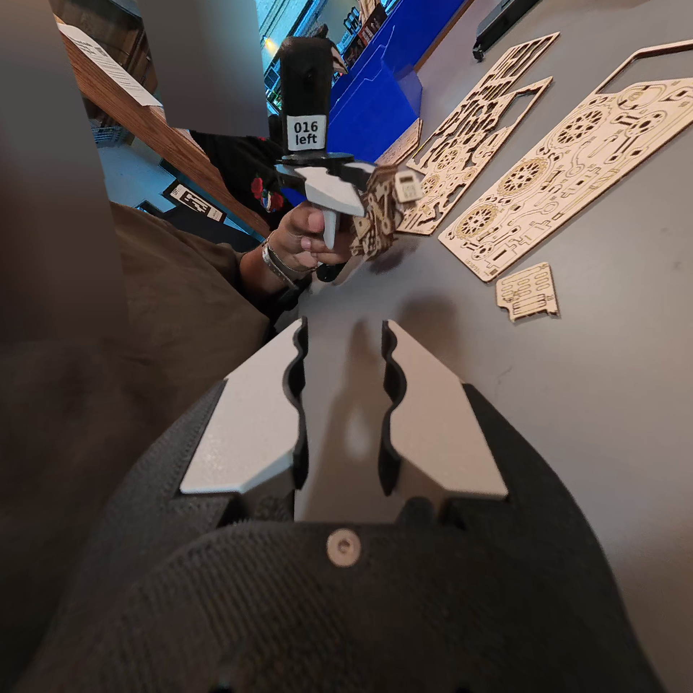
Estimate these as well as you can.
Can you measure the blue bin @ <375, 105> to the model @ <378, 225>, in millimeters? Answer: around 401mm
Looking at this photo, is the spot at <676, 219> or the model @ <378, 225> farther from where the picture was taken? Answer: the model @ <378, 225>
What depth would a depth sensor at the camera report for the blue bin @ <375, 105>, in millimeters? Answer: around 462mm
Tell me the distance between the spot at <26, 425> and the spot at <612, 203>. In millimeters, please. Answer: around 371mm
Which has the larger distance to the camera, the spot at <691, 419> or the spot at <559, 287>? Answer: the spot at <559, 287>
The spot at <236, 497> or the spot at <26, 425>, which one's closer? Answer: the spot at <236, 497>
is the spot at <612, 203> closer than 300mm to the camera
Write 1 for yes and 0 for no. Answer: 1
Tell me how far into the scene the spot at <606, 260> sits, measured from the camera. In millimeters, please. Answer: around 144mm
